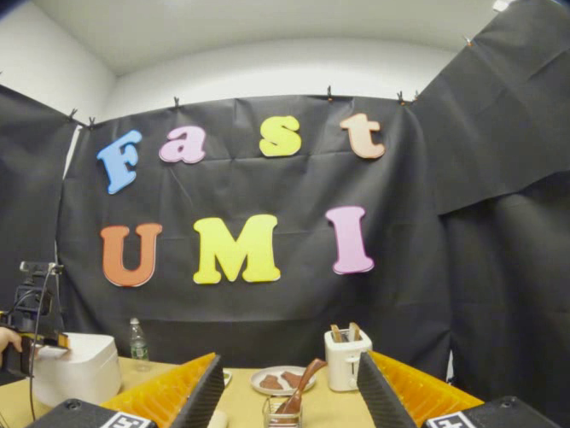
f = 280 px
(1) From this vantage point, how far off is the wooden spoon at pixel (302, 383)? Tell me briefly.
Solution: It's about 46.5 cm away.
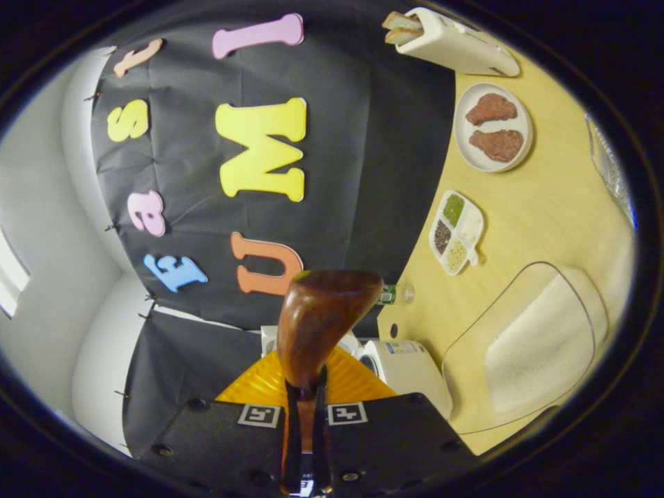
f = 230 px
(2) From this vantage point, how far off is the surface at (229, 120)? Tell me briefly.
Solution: It's about 51.2 cm away.
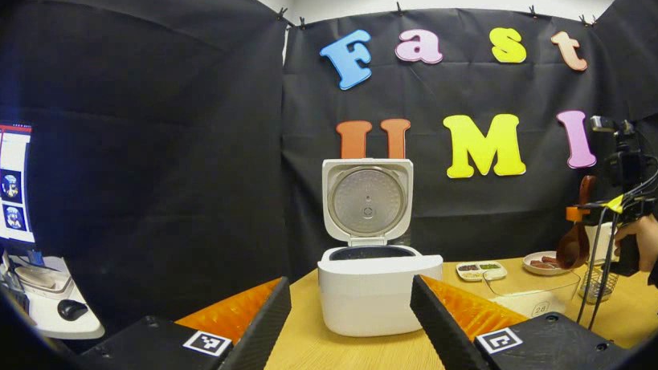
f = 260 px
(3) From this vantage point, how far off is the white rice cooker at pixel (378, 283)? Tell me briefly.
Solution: It's about 38.1 cm away.
